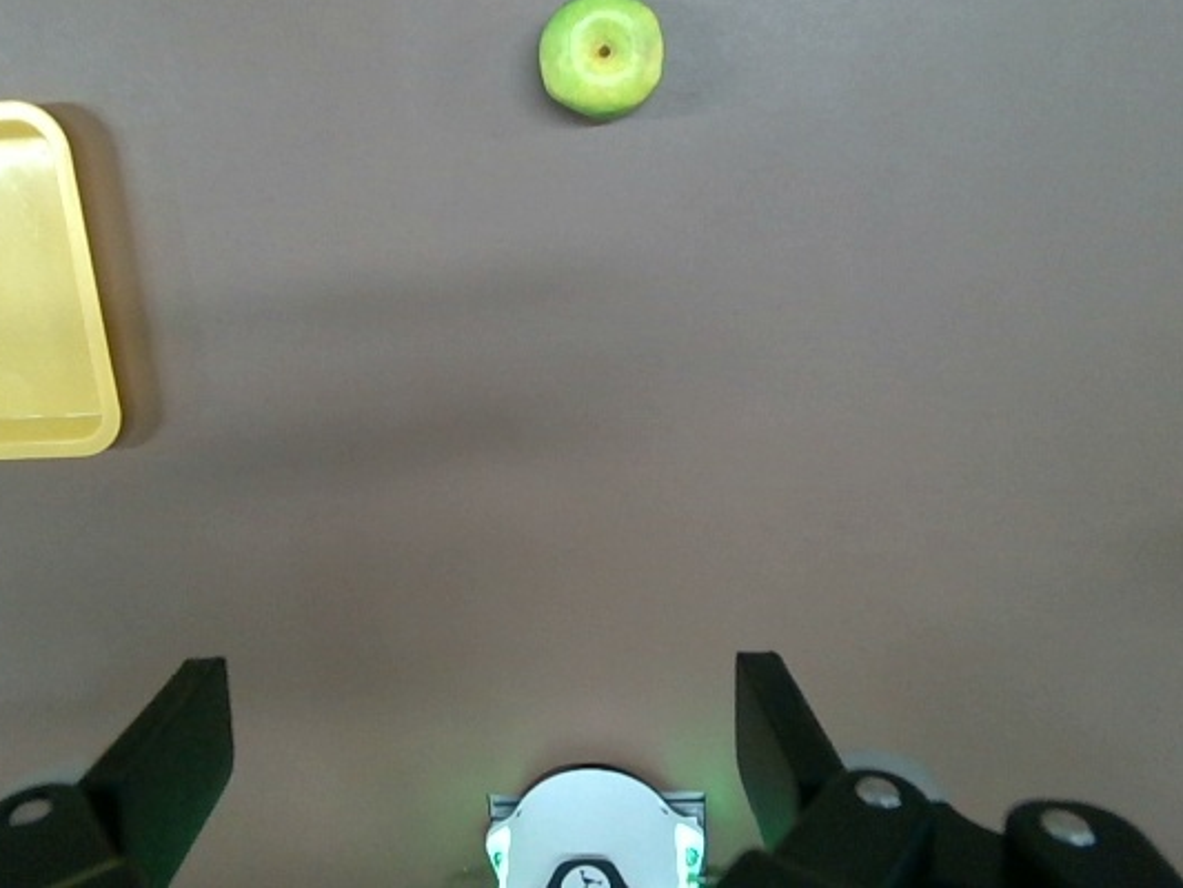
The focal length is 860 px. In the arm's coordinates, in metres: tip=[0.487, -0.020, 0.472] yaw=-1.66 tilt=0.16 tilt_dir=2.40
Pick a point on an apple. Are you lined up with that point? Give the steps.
Apple: pixel (602, 45)
Where the gripper would land: (584, 281)
Gap right in the image ≈ 0.013 m
Gap up in the image ≈ 0.155 m
Image right, in the arm's axes = (cos(yaw), sin(yaw)) = (cos(-1.66), sin(-1.66)) = (-0.089, -0.996)
Image up, in the arm's axes = (-sin(yaw), cos(yaw)) = (0.996, -0.089)
Move = gap right × image right + gap up × image up = 0.013 × (-0.089, -0.996) + 0.155 × (0.996, -0.089) = (0.153, -0.027) m
New position = tip + move = (0.487, -0.020) + (0.153, -0.027) = (0.640, -0.047) m
Length of the move = √(0.153² + (-0.027)²) = 0.155 m
Lined up (within 0.02 m)? 0.155 ≥ 0.02, so no
